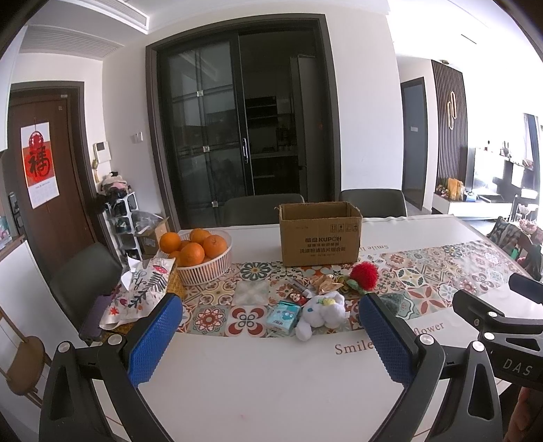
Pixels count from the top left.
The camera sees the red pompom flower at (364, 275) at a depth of 471 mm.
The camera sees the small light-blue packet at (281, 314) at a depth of 425 mm.
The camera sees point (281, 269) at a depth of 631 mm.
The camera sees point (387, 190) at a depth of 966 mm.
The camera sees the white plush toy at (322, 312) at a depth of 395 mm.
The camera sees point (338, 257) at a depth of 608 mm.
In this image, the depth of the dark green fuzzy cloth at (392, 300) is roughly 397 mm.
